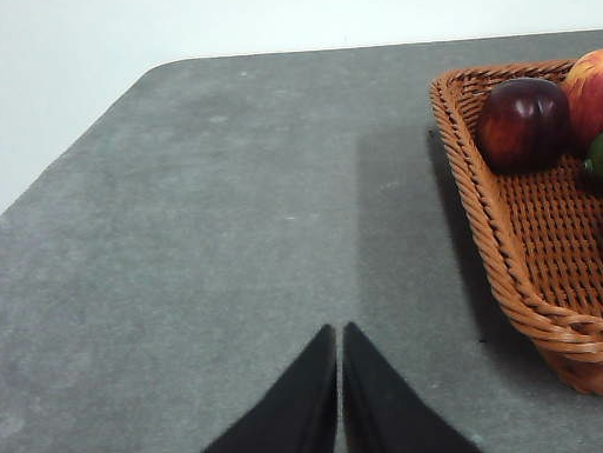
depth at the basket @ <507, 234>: 24 cm
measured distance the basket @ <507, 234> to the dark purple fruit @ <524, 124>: 14 cm
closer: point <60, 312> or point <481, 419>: point <481, 419>
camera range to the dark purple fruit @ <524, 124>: 34 cm
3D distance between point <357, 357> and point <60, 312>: 27 cm
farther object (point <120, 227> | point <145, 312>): point <120, 227>
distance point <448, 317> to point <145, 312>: 17 cm
